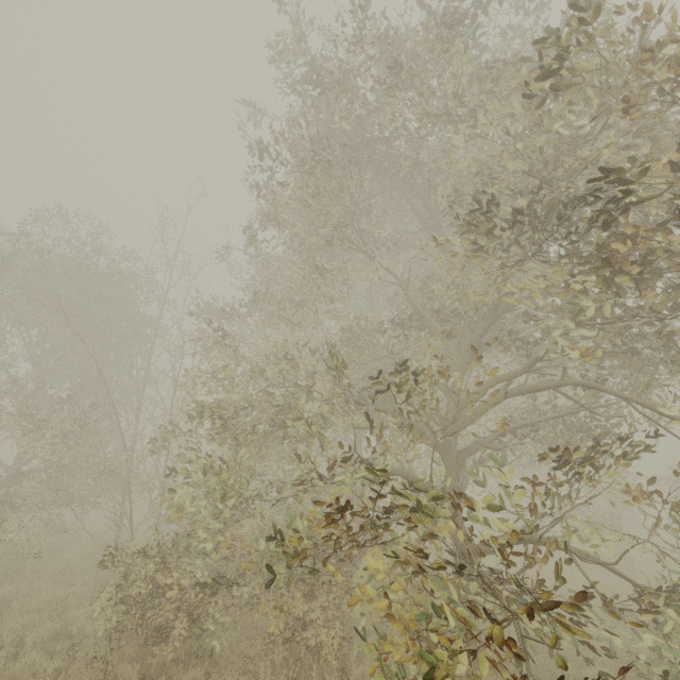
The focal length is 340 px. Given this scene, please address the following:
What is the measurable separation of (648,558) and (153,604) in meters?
20.4

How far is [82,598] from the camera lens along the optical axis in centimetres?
932

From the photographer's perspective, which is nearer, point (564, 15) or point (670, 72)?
point (564, 15)

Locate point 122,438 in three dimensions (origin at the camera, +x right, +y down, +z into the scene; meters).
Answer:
(-7.12, 3.22, 11.14)

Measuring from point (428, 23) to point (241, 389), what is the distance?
8288 mm

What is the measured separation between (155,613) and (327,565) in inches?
254

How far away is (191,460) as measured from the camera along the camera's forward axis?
6.16 m

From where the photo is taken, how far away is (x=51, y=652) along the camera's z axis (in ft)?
23.8

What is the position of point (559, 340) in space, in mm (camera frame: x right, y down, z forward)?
(2843, 7, 4406)

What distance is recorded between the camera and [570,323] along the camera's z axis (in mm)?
4504

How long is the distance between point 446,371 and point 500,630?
9.03 feet

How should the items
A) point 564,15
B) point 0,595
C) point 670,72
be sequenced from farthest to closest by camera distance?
point 0,595
point 670,72
point 564,15

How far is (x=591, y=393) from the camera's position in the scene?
6211mm

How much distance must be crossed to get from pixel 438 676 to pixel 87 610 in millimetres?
10357

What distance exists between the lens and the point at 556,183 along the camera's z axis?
6.26 meters

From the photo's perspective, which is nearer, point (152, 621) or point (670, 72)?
point (670, 72)

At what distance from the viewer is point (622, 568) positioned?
1385cm

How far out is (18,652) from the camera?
747cm

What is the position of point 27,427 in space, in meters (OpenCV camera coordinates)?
(-9.92, 2.78, 10.78)

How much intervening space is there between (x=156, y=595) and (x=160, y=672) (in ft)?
4.31

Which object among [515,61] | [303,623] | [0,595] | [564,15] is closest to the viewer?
[564,15]

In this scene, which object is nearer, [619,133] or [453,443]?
[619,133]

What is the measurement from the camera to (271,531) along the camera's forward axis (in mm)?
7781
